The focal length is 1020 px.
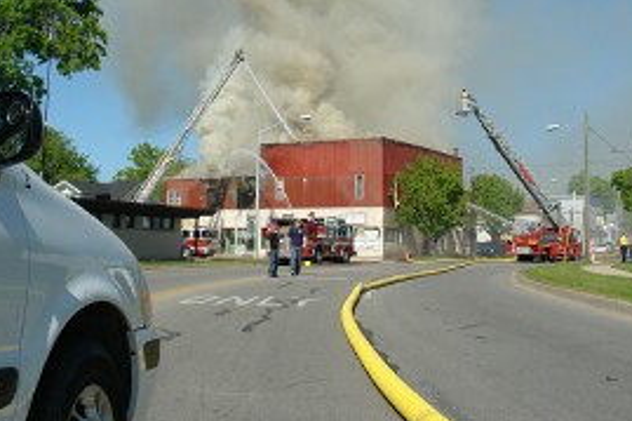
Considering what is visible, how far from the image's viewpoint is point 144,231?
5124 cm

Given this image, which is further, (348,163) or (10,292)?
(348,163)

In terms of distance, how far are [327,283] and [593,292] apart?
8871mm

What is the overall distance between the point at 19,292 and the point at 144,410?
1.15 m

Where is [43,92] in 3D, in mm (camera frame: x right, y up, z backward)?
(-9082, 3905, -33453)

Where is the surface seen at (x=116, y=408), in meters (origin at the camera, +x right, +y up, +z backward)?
(-0.76, -0.74, -3.90)

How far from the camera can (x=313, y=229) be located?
169 ft

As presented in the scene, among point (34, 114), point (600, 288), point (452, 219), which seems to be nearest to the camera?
point (34, 114)

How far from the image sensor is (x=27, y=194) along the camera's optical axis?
3.41 meters

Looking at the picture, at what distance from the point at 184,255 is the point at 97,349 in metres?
60.0

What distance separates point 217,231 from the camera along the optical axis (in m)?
79.8

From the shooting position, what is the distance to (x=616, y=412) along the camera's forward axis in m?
7.36

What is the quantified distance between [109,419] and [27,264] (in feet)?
2.84

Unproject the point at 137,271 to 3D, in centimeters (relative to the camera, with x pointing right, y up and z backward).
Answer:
(-74, -25, -420)

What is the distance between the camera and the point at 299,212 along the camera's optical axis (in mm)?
79110

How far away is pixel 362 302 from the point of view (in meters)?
20.3

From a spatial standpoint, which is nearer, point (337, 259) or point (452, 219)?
point (337, 259)

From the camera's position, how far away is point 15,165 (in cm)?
317

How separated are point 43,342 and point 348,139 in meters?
75.6

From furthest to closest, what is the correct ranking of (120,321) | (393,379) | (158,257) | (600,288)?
(158,257)
(600,288)
(393,379)
(120,321)

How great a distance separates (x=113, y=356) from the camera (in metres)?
3.97

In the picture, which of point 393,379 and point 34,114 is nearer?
point 34,114

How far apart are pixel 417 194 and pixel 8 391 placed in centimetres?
7407
